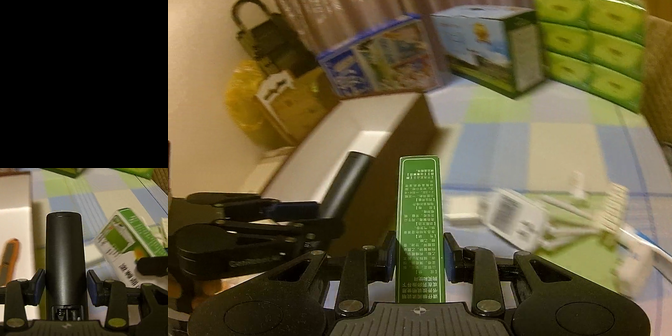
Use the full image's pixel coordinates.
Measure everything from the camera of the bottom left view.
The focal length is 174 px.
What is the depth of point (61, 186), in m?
0.564
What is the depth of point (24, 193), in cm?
44.7
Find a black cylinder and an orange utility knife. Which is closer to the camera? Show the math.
Black cylinder: at (64, 251), depth ≈ 15.7 cm
Orange utility knife: at (8, 261), depth ≈ 34.6 cm
Depths: 15.7 < 34.6
Closer: black cylinder
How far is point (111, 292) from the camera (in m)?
0.088
